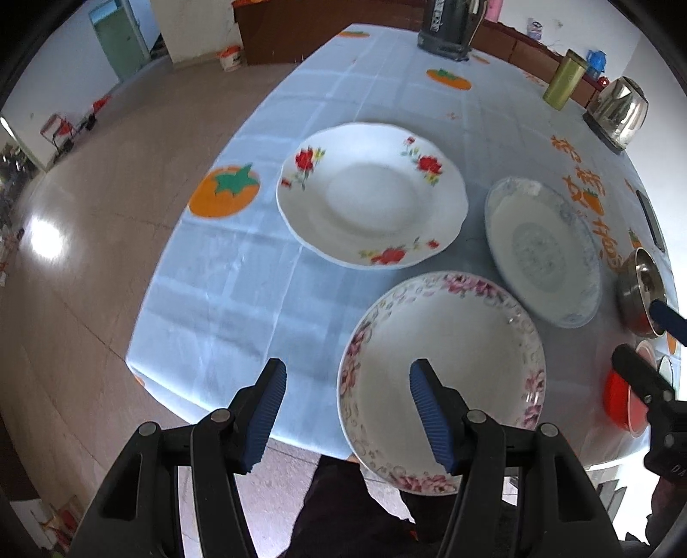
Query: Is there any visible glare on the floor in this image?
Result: Yes, a bright patch of reflected light is visible on the floor at the left.
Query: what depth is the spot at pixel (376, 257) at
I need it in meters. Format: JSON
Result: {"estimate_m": 0.205}
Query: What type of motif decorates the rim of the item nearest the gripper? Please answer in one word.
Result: Floral
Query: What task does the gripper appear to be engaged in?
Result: It appears to be handling or arranging dishes.
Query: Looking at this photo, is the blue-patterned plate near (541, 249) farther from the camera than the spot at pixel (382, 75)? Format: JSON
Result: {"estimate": false}
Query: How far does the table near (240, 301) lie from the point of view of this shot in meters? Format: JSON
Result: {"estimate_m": 0.221}
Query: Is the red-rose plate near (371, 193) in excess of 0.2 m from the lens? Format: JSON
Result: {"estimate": true}
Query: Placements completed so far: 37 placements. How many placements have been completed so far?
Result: 37 placements
